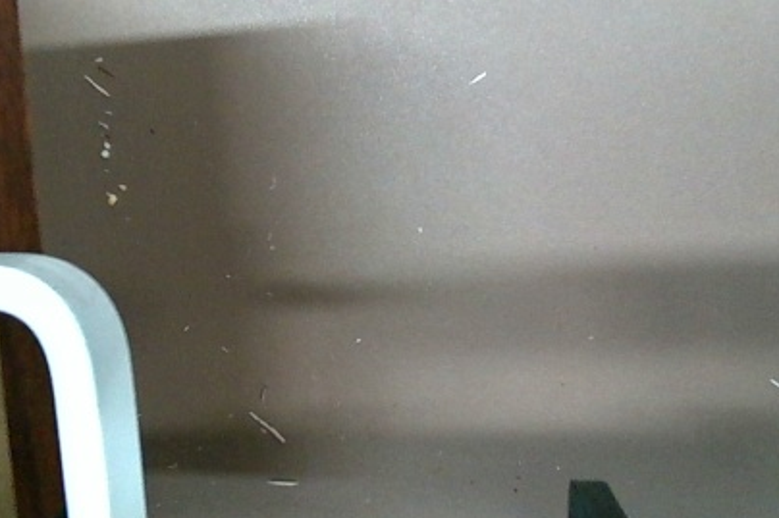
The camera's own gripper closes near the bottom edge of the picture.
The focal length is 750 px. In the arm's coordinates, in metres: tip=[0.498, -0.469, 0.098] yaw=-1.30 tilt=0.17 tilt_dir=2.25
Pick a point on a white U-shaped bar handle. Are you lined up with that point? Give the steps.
White U-shaped bar handle: pixel (43, 291)
Where the gripper would land: (417, 348)
Offset right in the image ≈ -0.039 m
Offset up in the image ≈ 0.059 m
Image right, in the arm's axes = (cos(yaw), sin(yaw)) = (cos(-1.30), sin(-1.30)) = (0.267, -0.964)
Image up, in the arm's axes = (-sin(yaw), cos(yaw)) = (0.964, 0.267)
Move = offset right × image right + offset up × image up = -0.039 × (0.267, -0.964) + 0.059 × (0.964, 0.267) = (0.046, 0.053) m
Target = tip + move = (0.498, -0.469) + (0.046, 0.053) = (0.544, -0.416) m
Length of the move = √(0.046² + 0.053²) = 0.070 m
Lined up (within 0.02 m)? 0.070 ≥ 0.02, so no
